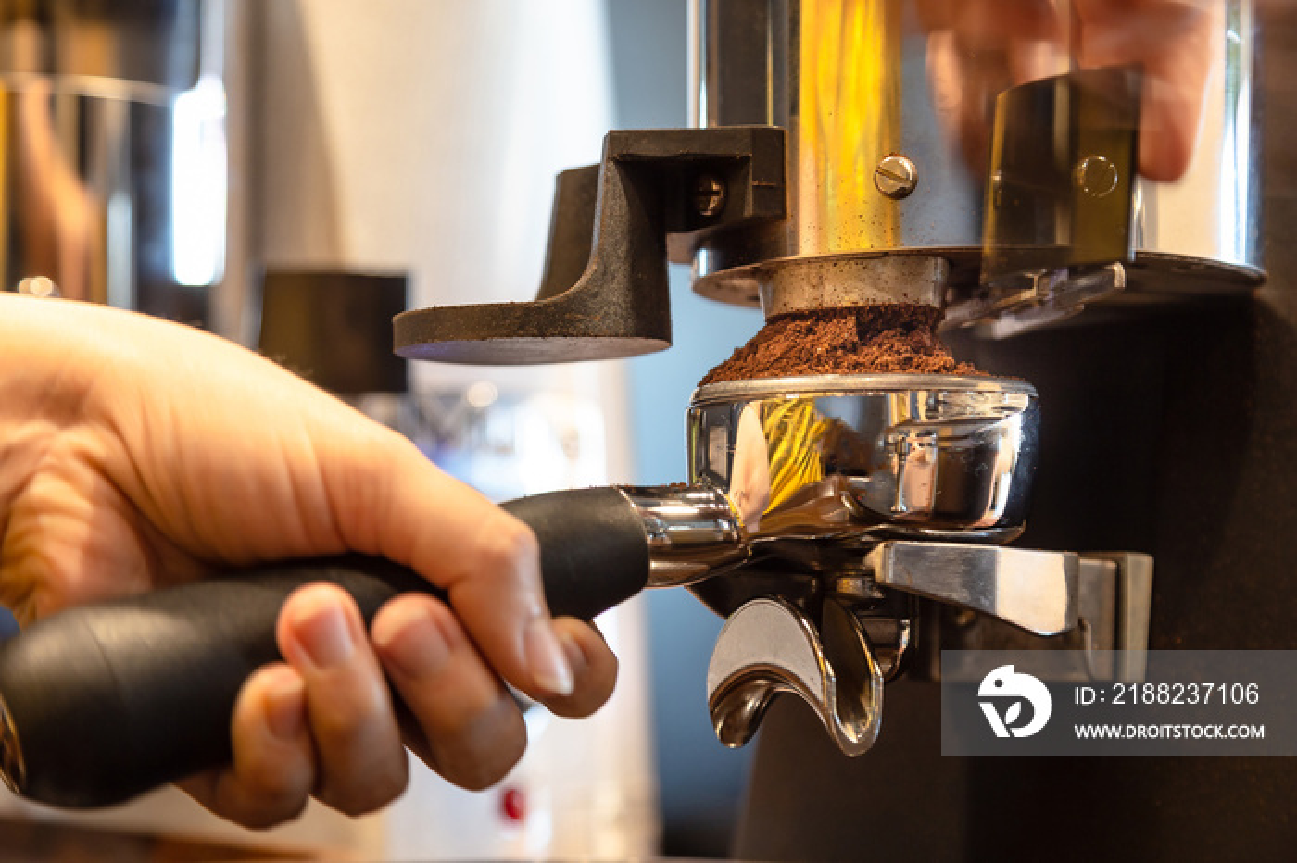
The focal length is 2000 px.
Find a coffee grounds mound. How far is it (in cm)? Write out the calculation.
Location: (842, 345)
Edge pixels: (701, 382), (968, 363)
Apparent size = sqrt((968 - 701)**2 + (382 - 363)**2) = 268 px
True size ~ 5.6 cm
Distance from the camera = focal length * true size / apparent size = 2000 * 5.6 / 268 = 41.8 cm
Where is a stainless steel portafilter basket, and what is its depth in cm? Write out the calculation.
Location: (869, 456)
Edge pixels: (688, 445), (1032, 460)
Apparent size = sqrt((1032 - 688)**2 + (460 - 445)**2) = 344 px
True size ~ 6.9 cm
Distance from the camera = focal length * true size / apparent size = 2000 * 6.9 / 344 = 40.1 cm
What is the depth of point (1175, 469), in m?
0.47
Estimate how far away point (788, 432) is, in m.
0.40
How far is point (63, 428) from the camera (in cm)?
44.5
